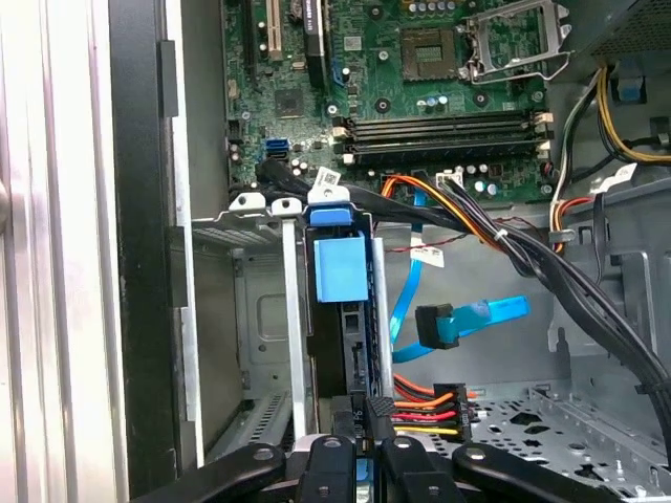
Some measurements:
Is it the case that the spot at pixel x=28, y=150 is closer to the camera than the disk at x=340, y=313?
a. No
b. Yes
a
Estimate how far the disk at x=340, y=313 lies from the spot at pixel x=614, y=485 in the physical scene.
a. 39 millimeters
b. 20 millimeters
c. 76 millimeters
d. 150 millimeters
d
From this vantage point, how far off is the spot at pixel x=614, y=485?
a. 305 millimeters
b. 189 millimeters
b
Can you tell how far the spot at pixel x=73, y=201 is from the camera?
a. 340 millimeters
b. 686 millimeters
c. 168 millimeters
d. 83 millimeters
a
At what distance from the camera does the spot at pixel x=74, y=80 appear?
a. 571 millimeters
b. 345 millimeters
b
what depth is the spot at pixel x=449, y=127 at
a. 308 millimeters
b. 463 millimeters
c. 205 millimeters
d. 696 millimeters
a
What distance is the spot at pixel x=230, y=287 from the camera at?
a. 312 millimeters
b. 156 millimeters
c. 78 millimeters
a
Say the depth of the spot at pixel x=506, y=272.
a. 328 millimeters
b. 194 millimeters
a
